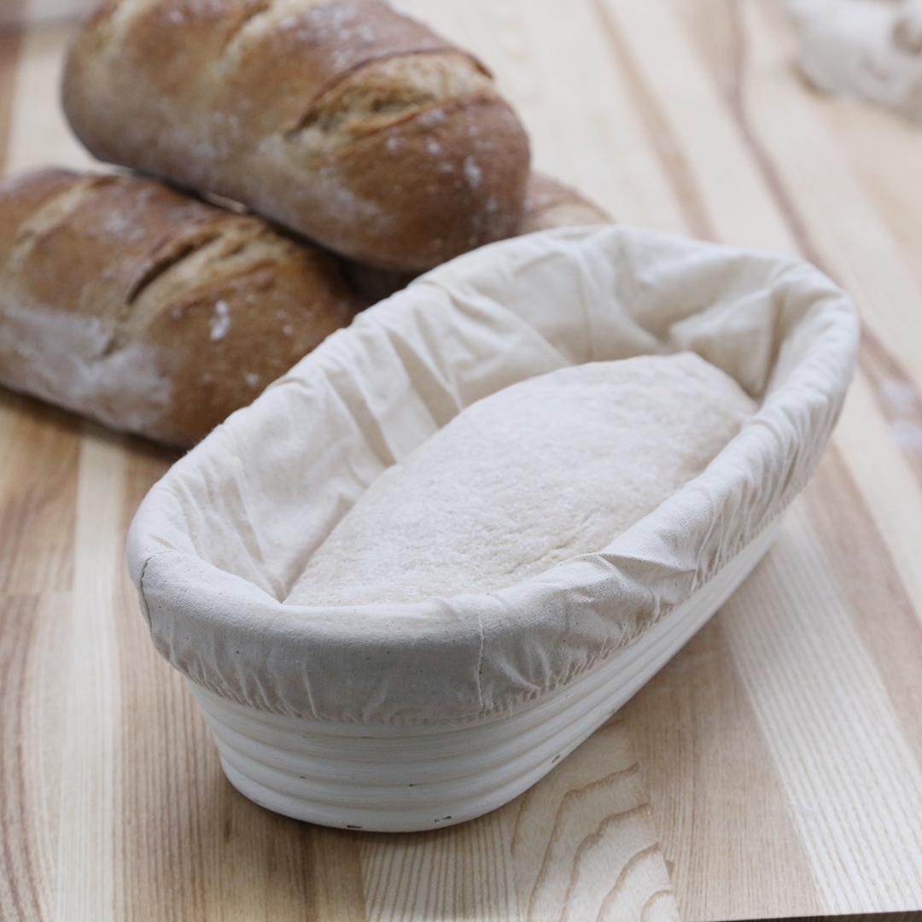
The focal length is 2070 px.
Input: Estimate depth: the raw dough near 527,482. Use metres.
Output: 0.617 metres
